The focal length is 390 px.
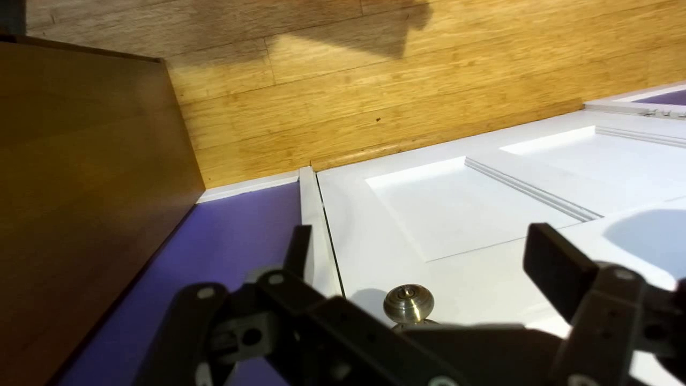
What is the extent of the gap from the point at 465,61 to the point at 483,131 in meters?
0.23

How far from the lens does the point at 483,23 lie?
1211 millimetres

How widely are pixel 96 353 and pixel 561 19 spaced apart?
1.46m

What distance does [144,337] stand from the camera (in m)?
0.54

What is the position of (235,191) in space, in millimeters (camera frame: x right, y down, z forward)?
(-335, -10, 1187)

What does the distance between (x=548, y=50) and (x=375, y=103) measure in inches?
23.08

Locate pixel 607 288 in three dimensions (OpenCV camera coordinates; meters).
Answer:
(0.072, 0.026, 0.108)

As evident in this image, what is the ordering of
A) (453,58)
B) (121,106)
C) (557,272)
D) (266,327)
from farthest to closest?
(453,58), (121,106), (557,272), (266,327)

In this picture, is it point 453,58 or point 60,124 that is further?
point 453,58

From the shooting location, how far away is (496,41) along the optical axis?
1231mm

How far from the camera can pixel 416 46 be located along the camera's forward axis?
120.2cm

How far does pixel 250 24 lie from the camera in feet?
3.68

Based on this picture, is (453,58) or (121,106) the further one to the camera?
(453,58)

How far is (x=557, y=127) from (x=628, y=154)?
320mm

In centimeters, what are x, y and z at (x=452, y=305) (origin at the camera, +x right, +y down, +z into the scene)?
(12.8, 13.3, 47.1)

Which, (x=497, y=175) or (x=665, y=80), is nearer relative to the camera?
(x=497, y=175)

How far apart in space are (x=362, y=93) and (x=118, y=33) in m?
0.70

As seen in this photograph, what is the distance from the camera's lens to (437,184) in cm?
95.0

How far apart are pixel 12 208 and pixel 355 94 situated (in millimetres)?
923

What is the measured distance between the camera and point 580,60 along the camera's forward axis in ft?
4.23

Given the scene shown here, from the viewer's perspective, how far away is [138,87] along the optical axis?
90.0cm

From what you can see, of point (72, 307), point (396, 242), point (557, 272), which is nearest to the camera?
point (557, 272)

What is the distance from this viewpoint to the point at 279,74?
117.0 centimetres
